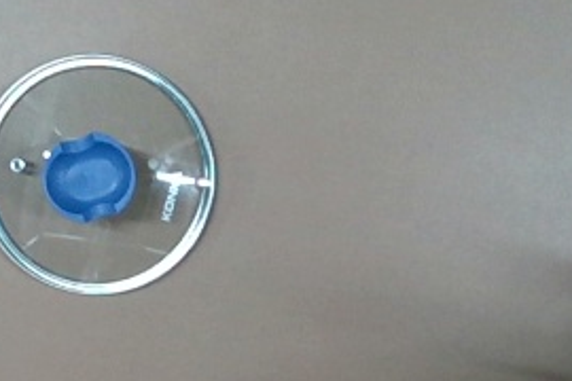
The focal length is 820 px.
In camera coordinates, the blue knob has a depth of 22 inches.
